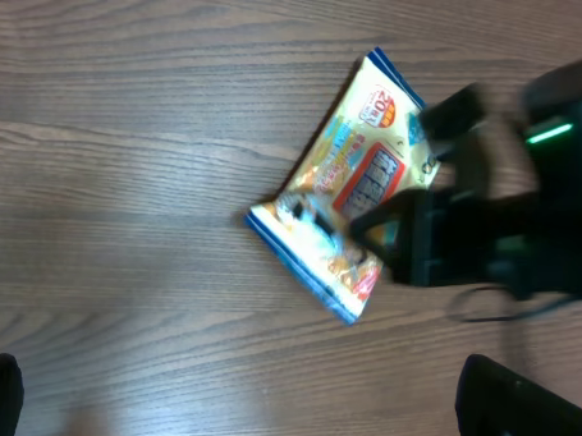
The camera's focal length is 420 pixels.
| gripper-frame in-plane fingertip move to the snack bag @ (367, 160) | right 0.137 metres, down 0.048 metres |
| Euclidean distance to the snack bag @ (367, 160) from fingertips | 0.367 metres |
